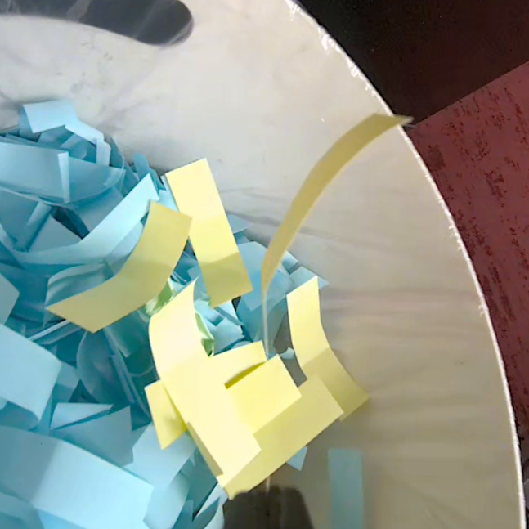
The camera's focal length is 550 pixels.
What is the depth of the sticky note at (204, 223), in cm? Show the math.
Actual size ≈ 5.8 cm
Edge pixels: (184, 166), (232, 297)
Apparent size = √((232 - 184)² + (297 - 166)²) = 140 px
Distance from the camera = focal length × actual size / apparent size = 550 × 5.8 / 140 = 22.8 cm
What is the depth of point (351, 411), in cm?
26.2
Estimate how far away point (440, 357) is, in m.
0.243
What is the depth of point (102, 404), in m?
0.198
